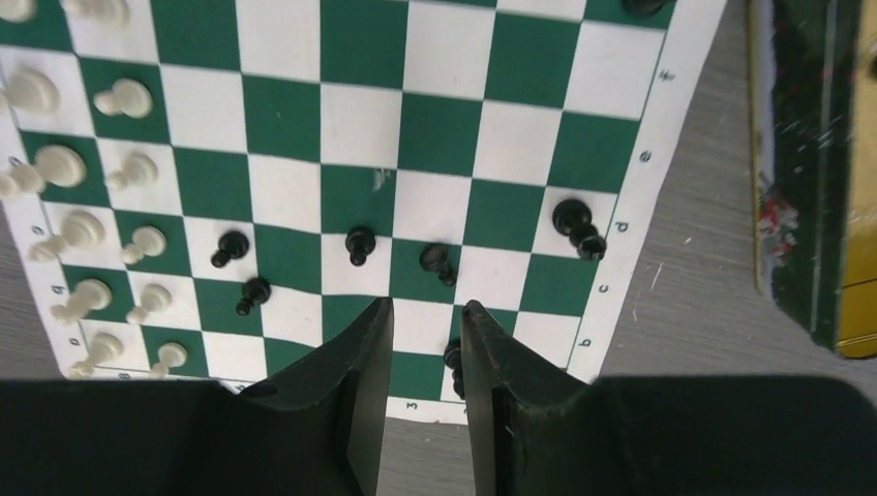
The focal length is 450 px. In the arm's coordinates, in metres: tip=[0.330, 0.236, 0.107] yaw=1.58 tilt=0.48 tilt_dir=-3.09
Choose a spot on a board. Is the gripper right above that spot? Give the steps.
Board: pixel (415, 119)
Spot straight below the gripper: (431, 222)
Error right in the picture ~ -0.008 m
Error up in the picture ~ 0.052 m
Picture right, in the arm's axes = (cos(yaw), sin(yaw)) = (cos(1.58), sin(1.58)) = (-0.009, 1.000)
Picture up, in the arm's axes = (-sin(yaw), cos(yaw)) = (-1.000, -0.009)
Move = error right * picture right + error up * picture up = -0.008 * (-0.009, 1.000) + 0.052 * (-1.000, -0.009) = (-0.052, -0.008) m
Goal = tip + move = (0.330, 0.236) + (-0.052, -0.008) = (0.278, 0.228) m
Length of the move = sqrt((-0.052)**2 + (-0.008)**2) = 0.053 m
Lined up (within 0.02 m)? 0.053 >= 0.02, so no
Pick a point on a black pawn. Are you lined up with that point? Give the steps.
Black pawn: pixel (571, 216)
Spot straight below the gripper: (431, 222)
Error right in the picture ~ 0.068 m
Error up in the picture ~ 0.007 m
Picture right, in the arm's axes = (cos(yaw), sin(yaw)) = (cos(1.58), sin(1.58)) = (-0.009, 1.000)
Picture up, in the arm's axes = (-sin(yaw), cos(yaw)) = (-1.000, -0.009)
Move = error right * picture right + error up * picture up = 0.068 * (-0.009, 1.000) + 0.007 * (-1.000, -0.009) = (-0.008, 0.068) m
Goal = tip + move = (0.330, 0.236) + (-0.008, 0.068) = (0.322, 0.304) m
Length of the move = sqrt((-0.008)**2 + 0.068**2) = 0.068 m
Lined up (within 0.02 m)? 0.068 >= 0.02, so no
